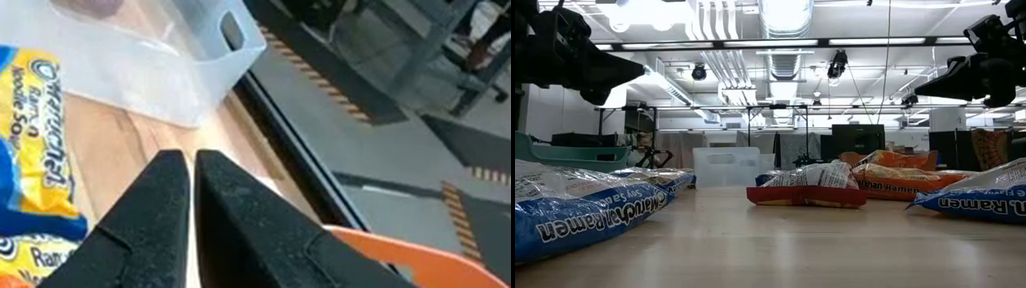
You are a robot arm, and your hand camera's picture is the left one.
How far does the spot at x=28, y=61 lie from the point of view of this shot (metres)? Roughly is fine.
0.35 metres
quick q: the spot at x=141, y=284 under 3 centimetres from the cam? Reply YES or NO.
NO
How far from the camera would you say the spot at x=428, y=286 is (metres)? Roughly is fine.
0.34 metres
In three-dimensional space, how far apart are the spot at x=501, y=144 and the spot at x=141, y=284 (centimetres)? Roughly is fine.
355 centimetres
